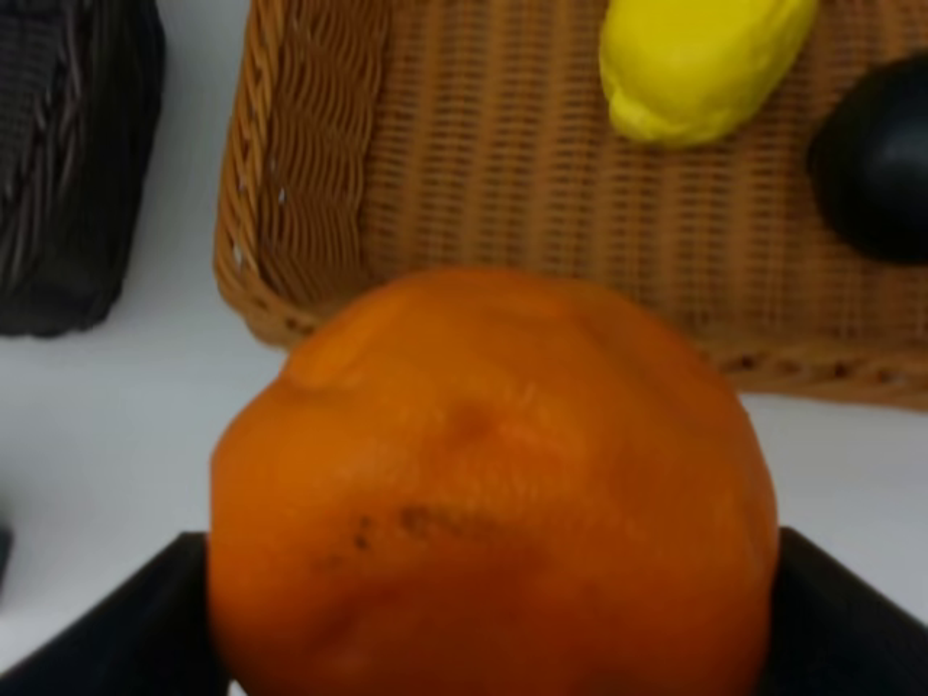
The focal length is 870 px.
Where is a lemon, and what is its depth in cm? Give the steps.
Position in the image: (690, 68)
Edges: (602, 73), (785, 73)
Apparent size = 785 - 602 = 183 px
Actual size ≈ 5.9 cm
Distance = focal length * actual size / apparent size = 870 * 5.9 / 183 = 28.0 cm
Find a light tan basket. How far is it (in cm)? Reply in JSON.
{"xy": [411, 134], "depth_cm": 33.8}
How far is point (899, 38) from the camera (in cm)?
32.6
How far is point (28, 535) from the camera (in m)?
0.340
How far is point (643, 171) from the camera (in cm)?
32.3
